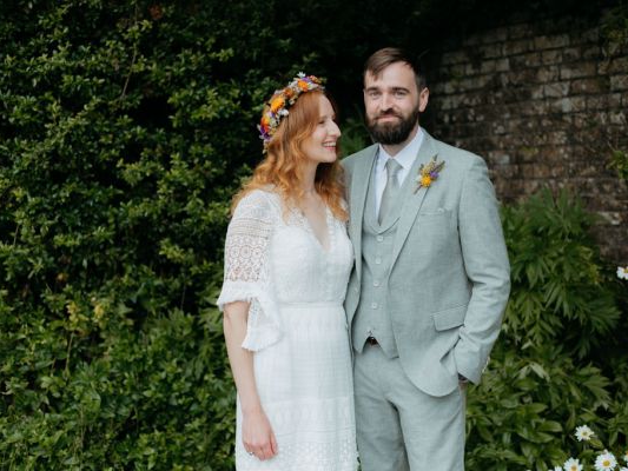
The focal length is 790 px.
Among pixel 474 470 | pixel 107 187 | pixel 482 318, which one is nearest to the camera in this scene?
pixel 482 318

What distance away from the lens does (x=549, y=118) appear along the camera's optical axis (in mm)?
5441

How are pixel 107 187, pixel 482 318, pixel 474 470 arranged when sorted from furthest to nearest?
1. pixel 107 187
2. pixel 474 470
3. pixel 482 318

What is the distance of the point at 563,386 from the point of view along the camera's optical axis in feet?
13.9

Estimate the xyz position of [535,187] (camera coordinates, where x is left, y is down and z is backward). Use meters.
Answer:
(-1.54, -0.33, -5.50)

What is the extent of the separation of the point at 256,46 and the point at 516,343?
2.31m

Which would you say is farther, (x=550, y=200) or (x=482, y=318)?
(x=550, y=200)

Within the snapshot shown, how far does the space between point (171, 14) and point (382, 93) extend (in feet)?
7.06

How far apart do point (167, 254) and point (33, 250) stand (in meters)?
0.71

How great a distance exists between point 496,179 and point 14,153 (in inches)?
129

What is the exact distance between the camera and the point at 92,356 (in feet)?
14.4

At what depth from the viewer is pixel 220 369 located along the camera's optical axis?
4.32 metres

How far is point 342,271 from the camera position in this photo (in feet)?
9.20

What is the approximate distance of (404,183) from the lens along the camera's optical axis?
2.83 metres

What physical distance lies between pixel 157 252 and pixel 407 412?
232cm

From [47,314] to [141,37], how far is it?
5.49ft

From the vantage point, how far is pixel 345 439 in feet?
9.09

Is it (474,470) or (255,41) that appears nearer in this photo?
(474,470)

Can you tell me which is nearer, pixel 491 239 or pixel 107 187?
pixel 491 239

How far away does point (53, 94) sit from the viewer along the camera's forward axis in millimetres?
4403

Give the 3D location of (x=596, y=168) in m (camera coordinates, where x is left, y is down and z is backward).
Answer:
(-1.87, -0.44, -5.24)

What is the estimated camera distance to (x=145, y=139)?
4.55m

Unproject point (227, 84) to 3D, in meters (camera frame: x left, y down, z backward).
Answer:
(0.51, -0.89, -4.66)
